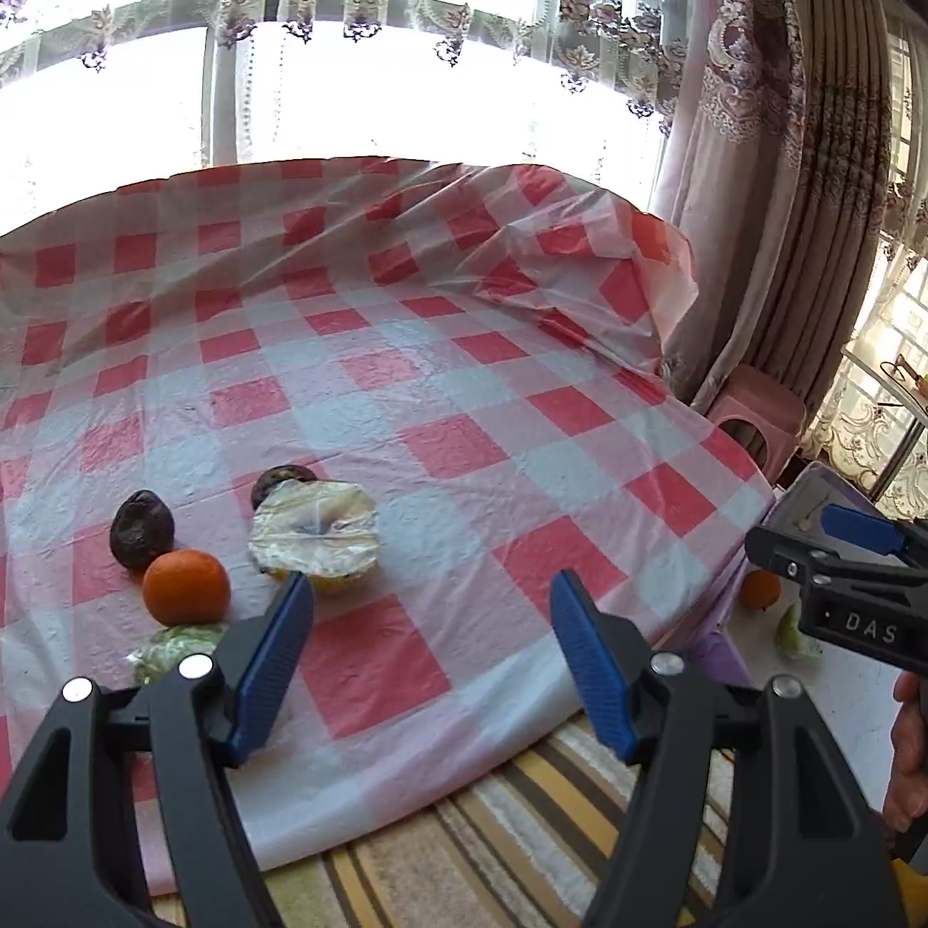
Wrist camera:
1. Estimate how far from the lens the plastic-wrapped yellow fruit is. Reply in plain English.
The camera is 7.5 in from the plastic-wrapped yellow fruit.
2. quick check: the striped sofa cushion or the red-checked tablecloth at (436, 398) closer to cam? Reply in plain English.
The striped sofa cushion is closer to the camera.
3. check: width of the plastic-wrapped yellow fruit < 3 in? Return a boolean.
True
